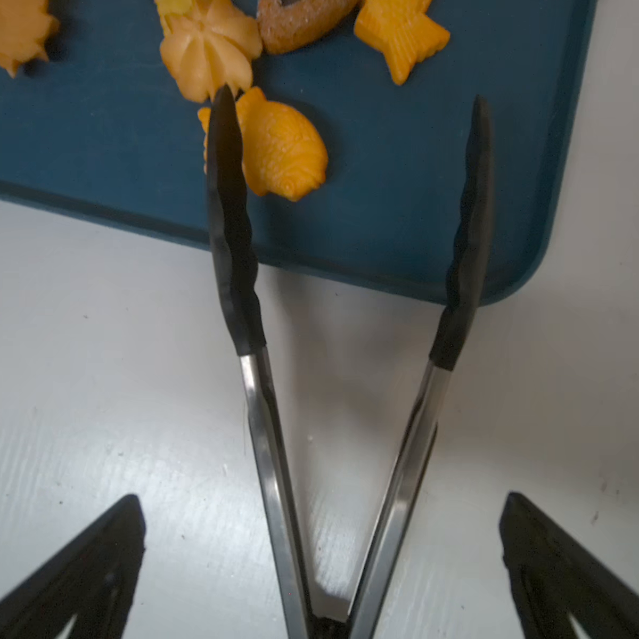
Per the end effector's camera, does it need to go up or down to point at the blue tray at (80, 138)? Go up.
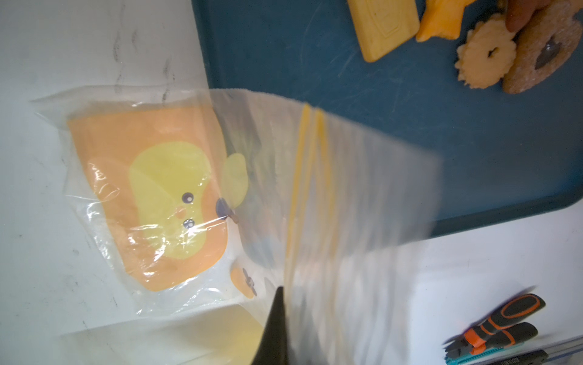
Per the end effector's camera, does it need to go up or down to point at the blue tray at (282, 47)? Go up.
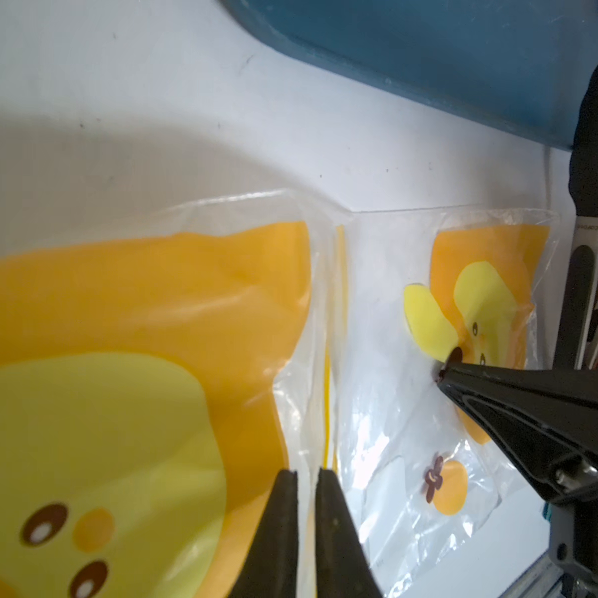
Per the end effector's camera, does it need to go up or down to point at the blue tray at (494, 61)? Go up.
